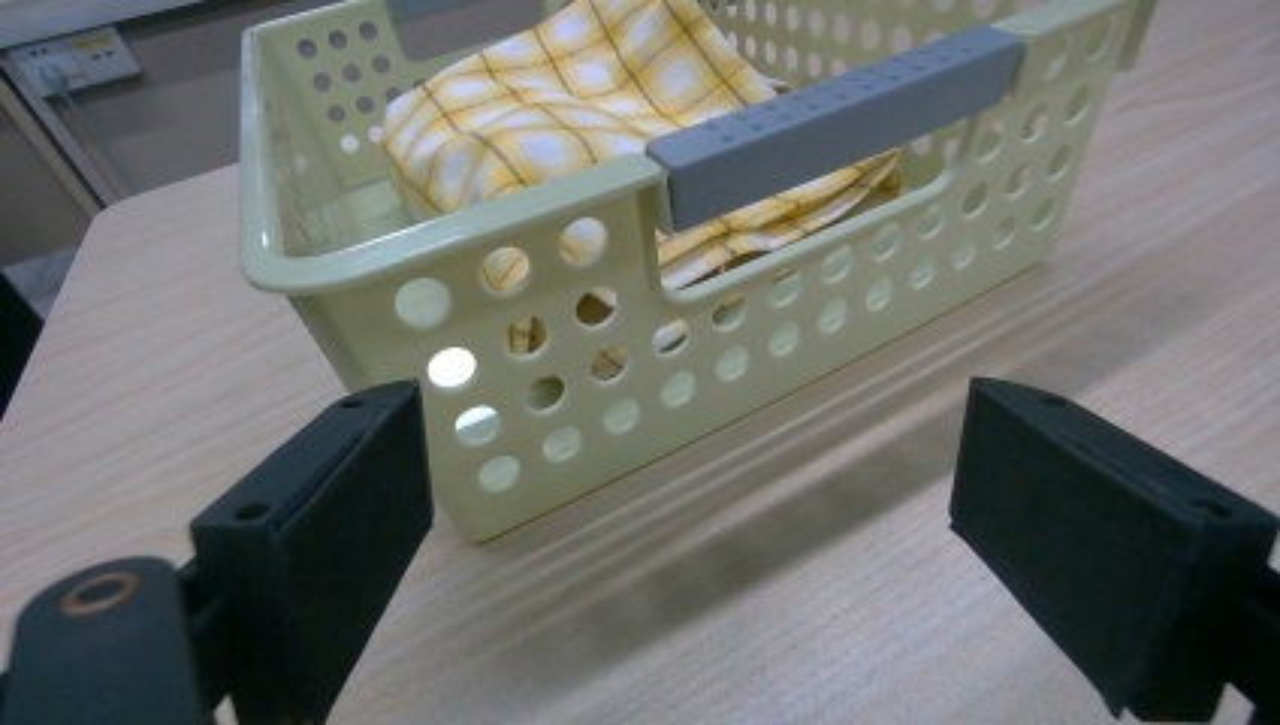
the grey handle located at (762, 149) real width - 1.5 cm
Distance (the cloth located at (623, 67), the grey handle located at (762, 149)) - 20.9 cm
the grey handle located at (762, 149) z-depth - 11.0 cm
